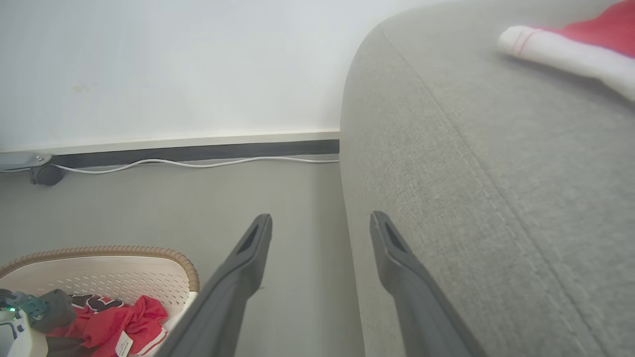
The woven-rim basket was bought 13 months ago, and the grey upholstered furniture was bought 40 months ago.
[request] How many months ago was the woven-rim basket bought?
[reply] The woven-rim basket was bought 13 months ago.
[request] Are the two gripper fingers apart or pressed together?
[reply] Apart
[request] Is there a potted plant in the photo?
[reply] No, there isn't.
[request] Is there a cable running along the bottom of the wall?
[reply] Yes, a white cable runs along the bottom of the wall.
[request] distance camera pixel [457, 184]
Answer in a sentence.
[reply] That's 12.4 centimeters.
